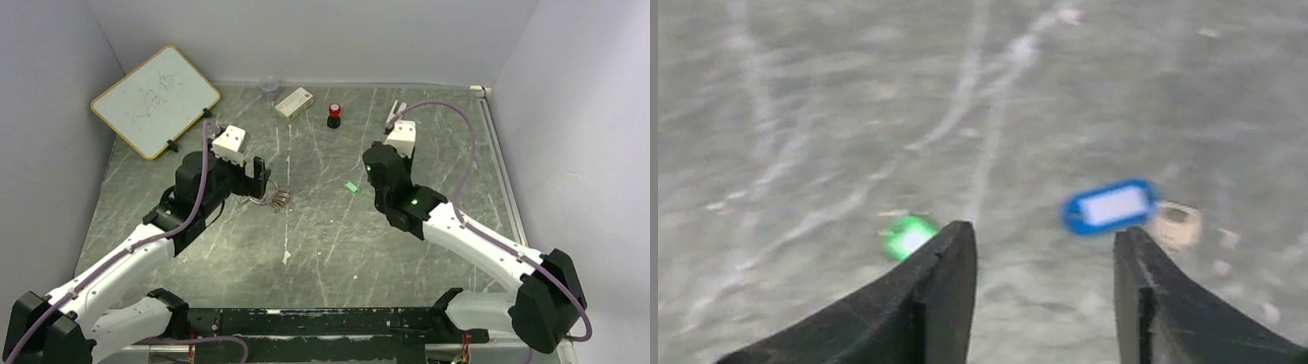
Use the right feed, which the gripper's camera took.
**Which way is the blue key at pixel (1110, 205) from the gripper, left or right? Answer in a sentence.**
Relative to the end effector, the blue key at pixel (1110, 205) falls on the right.

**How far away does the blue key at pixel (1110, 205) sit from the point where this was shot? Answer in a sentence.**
Relative to the camera, the blue key at pixel (1110, 205) sits at a depth of 0.334 m.

